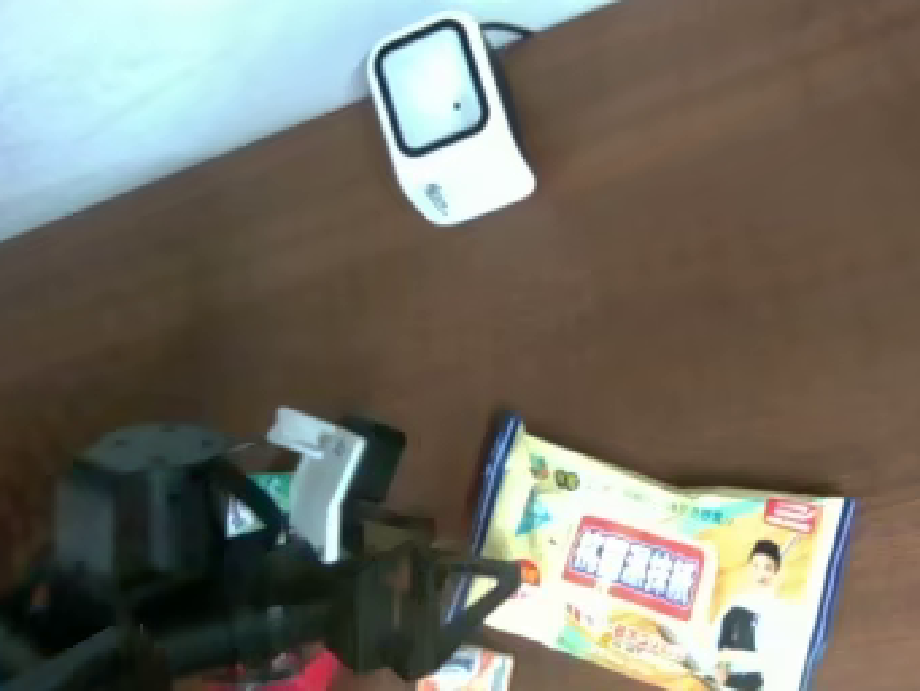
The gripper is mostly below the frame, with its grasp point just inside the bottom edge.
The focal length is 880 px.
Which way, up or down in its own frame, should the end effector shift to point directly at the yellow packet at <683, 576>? Down
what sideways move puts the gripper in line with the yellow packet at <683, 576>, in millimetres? Right: 58 mm
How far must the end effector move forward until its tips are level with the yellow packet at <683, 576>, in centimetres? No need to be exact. Approx. 35 cm
